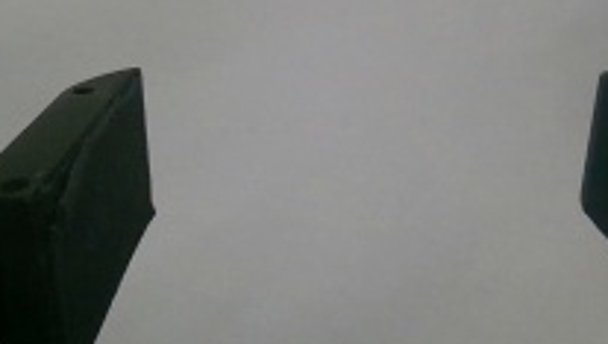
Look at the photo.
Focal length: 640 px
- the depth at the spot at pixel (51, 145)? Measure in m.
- The spot at pixel (51, 145) lies at roughly 0.076m from the camera.
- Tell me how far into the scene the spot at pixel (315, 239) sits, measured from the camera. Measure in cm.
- From the viewpoint of this photo, the spot at pixel (315, 239) is 22.2cm away.
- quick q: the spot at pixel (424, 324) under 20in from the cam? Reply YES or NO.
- YES
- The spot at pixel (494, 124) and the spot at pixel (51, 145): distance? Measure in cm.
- The direct distance between the spot at pixel (494, 124) and the spot at pixel (51, 145) works out to 22.4cm.
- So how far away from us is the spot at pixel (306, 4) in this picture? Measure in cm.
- Along the camera's viewing axis, the spot at pixel (306, 4) is 24.8cm out.
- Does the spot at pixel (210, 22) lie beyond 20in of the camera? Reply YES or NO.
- NO
